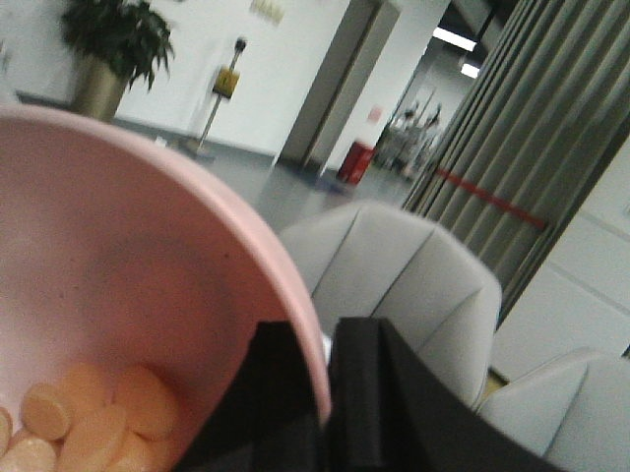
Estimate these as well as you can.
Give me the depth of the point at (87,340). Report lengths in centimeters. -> Relative to the camera, the point at (87,340) sits at a depth of 16.0 centimeters.
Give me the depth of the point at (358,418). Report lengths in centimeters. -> Relative to the camera, the point at (358,418) sits at a depth of 8.4 centimeters.
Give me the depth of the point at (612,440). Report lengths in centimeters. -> Relative to the camera, the point at (612,440) sits at a depth of 79.6 centimeters.
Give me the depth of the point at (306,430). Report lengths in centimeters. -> Relative to the camera, the point at (306,430) sits at a depth of 7.7 centimeters.
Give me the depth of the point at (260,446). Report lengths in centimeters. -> Relative to the camera, the point at (260,446) sits at a depth of 7.2 centimeters.
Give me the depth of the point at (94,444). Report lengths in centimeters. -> Relative to the camera, the point at (94,444) sits at a depth of 14.6 centimeters.
